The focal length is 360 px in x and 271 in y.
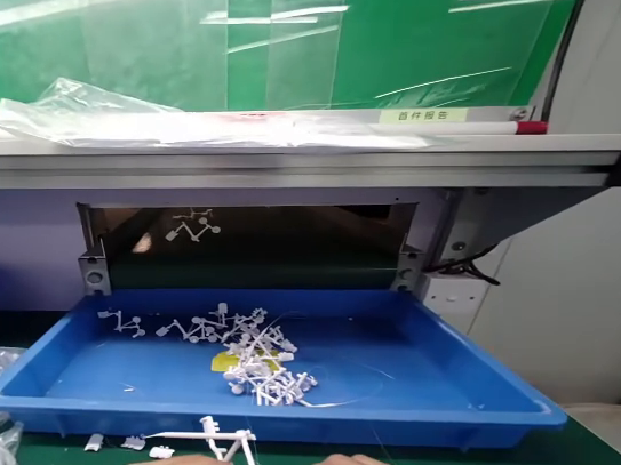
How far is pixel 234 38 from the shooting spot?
493 millimetres

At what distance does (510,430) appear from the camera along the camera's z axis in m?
0.374

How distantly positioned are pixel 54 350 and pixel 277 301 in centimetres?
41.4

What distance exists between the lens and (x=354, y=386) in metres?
0.469

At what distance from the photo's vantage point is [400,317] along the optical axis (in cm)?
68.0

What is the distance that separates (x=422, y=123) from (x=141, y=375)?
1.868 ft

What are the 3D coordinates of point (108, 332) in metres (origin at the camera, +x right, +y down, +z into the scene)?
(-0.327, 0.213, 0.519)

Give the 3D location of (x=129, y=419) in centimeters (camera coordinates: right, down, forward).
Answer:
(-18.8, 26.7, 32.2)

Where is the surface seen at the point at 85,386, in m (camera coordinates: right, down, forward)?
(-0.279, 0.256, 0.373)

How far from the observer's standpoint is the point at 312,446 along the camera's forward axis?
13.71 inches

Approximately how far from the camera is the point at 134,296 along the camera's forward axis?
2.159 ft

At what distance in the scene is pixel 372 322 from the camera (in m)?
0.656

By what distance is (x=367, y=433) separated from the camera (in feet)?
1.089

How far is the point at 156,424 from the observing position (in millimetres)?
332
